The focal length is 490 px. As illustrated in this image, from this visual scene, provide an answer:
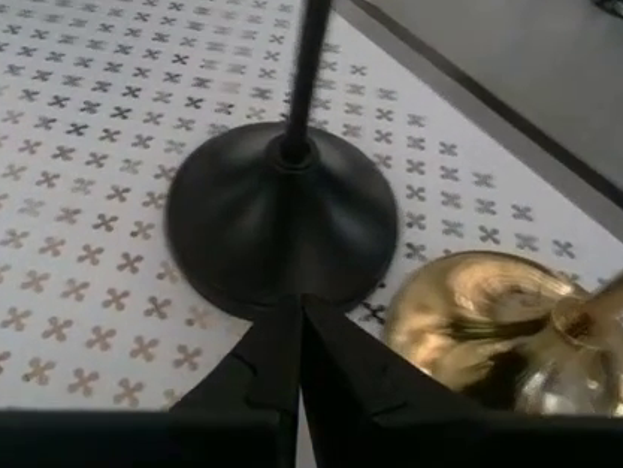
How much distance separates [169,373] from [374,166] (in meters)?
0.084

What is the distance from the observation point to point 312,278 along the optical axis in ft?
0.411

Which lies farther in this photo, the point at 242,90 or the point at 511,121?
the point at 511,121

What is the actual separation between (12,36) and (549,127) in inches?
75.82

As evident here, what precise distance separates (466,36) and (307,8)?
224.1 cm

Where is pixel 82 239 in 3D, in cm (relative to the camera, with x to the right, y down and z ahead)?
(-6.4, 0.2, 13.1)

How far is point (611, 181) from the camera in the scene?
1.710 metres

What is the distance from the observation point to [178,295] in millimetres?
126

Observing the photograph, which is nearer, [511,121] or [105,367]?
[105,367]

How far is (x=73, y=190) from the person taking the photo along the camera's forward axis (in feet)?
0.458

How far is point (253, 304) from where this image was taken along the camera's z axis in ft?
0.402

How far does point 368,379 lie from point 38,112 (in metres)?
0.146

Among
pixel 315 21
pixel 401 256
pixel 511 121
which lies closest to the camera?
pixel 315 21

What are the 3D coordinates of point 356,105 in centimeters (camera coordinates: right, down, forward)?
(1.6, -4.6, 17.8)

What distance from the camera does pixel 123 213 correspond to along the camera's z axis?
13.8cm

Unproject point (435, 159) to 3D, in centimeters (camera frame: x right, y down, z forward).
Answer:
(4.1, -2.5, 16.8)

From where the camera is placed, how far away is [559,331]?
0.108 meters

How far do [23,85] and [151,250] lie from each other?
0.279 ft

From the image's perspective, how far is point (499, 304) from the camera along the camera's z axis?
0.122 meters

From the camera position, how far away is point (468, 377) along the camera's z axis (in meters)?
0.113

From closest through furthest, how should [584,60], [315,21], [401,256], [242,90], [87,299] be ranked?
[315,21]
[87,299]
[401,256]
[242,90]
[584,60]

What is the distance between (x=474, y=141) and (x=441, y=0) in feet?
7.727

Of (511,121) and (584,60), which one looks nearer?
(511,121)
